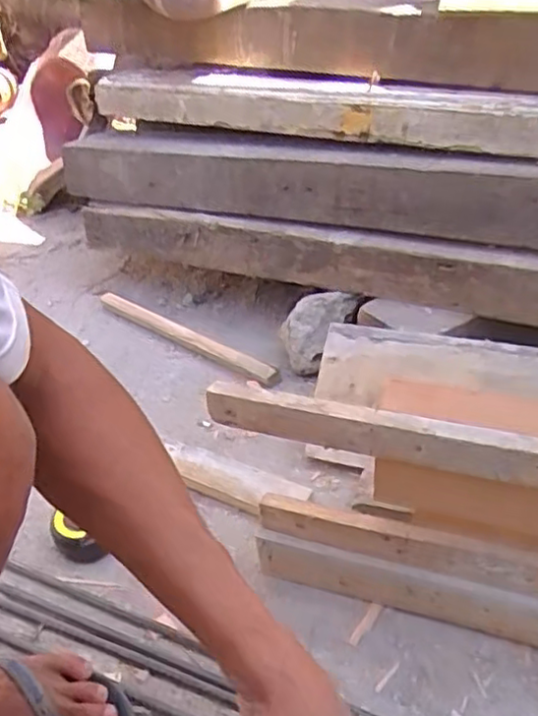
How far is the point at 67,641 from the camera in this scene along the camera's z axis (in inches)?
24.58

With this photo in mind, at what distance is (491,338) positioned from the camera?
765mm

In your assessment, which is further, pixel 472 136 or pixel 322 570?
pixel 472 136

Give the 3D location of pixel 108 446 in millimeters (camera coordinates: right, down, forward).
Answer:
(-97, 53, 398)

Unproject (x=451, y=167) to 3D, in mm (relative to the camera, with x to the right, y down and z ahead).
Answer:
(217, -226, 814)

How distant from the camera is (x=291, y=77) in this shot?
2.908ft

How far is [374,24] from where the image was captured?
2.710 ft

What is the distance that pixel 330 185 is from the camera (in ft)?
2.805

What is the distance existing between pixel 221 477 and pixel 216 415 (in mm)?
219

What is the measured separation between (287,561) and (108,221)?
0.595m

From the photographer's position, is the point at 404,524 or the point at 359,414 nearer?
the point at 359,414

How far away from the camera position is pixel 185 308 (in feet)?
3.427

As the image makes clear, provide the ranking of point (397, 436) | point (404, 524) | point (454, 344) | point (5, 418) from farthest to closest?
point (454, 344)
point (404, 524)
point (397, 436)
point (5, 418)

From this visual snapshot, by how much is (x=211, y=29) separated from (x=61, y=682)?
2.661 feet

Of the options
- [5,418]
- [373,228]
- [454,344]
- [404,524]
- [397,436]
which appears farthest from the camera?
[373,228]

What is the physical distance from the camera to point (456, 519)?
0.579 meters

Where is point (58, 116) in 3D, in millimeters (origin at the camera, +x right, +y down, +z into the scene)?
(-457, -523, 1452)

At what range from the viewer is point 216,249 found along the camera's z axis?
37.07 inches

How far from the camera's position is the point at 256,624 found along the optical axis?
387 mm

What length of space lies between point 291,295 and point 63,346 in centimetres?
67.0

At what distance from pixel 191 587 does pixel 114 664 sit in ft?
0.914

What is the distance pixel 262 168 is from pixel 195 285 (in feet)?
0.944

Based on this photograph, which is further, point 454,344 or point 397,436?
point 454,344
